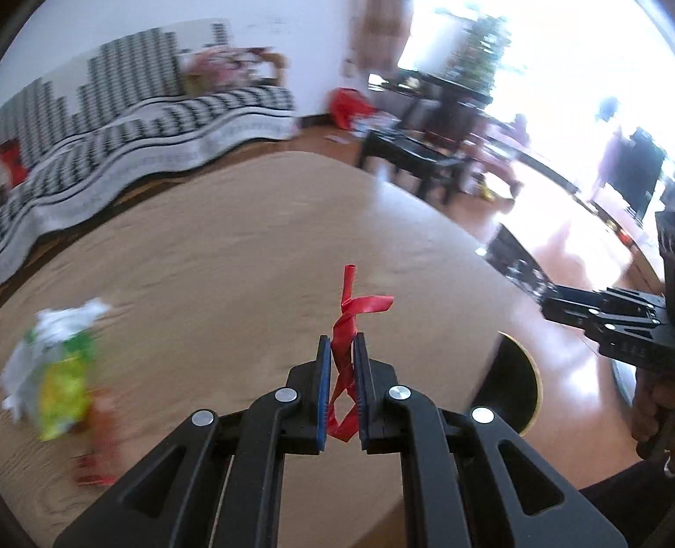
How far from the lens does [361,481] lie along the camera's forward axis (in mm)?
159

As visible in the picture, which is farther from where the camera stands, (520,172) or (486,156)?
(520,172)

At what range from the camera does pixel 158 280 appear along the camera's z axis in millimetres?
266

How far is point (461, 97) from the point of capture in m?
1.094

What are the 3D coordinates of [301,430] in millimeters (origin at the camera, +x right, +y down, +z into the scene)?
(-10, 43, 65)

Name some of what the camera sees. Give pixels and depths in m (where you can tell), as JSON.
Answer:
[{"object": "worktop", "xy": [233, 264], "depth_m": 0.295}, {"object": "red ribbon", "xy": [348, 342]}]

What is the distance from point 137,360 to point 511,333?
3.354ft

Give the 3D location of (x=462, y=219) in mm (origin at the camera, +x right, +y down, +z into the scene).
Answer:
(637, -279, 1241)

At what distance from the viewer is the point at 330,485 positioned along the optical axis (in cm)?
15.6

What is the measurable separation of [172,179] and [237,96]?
401mm

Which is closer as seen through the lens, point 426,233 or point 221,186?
point 426,233

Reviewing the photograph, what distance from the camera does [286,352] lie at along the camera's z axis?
231 millimetres

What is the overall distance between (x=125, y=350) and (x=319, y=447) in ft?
0.839

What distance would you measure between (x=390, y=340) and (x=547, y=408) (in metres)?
0.828

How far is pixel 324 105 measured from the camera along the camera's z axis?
190.1 cm

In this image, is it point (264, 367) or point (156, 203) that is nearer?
point (264, 367)

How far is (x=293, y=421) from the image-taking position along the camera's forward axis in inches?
2.69

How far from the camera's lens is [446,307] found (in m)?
0.282
